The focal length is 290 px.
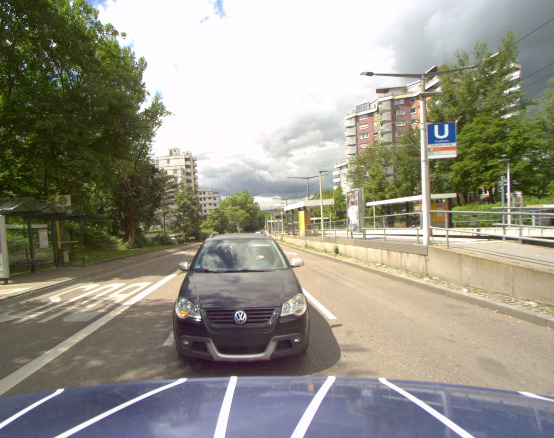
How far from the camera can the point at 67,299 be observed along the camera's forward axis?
6.91m

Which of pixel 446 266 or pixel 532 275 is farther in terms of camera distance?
pixel 446 266

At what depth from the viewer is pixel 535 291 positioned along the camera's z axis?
535 centimetres

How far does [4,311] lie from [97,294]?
2.11 m

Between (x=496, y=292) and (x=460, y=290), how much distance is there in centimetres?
87

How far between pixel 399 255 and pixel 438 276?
69.3 inches

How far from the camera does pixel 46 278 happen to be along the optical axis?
378 inches

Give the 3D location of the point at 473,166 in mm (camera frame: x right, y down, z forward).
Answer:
(24230, -6508, 41428)

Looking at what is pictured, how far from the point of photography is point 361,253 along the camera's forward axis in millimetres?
12341

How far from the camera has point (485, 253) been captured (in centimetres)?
768

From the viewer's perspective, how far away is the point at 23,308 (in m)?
6.09

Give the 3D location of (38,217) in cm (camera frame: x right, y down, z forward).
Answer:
(-868, -7, 928)

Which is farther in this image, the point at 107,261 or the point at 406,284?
the point at 107,261

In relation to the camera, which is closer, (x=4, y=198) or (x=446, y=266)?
(x=446, y=266)

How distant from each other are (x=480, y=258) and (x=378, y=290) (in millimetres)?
2225

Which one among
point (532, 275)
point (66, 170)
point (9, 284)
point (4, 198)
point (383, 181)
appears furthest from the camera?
point (383, 181)

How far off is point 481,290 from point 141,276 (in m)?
10.4

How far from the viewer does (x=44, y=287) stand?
7.92 meters

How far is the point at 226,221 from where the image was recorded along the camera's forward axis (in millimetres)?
69270

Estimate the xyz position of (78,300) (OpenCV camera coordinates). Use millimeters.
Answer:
(-5261, 2147, 6807)

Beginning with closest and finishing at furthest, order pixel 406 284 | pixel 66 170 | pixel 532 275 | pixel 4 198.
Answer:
pixel 532 275, pixel 406 284, pixel 66 170, pixel 4 198

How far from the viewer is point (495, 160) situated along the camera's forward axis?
40390 mm

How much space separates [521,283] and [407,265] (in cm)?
344
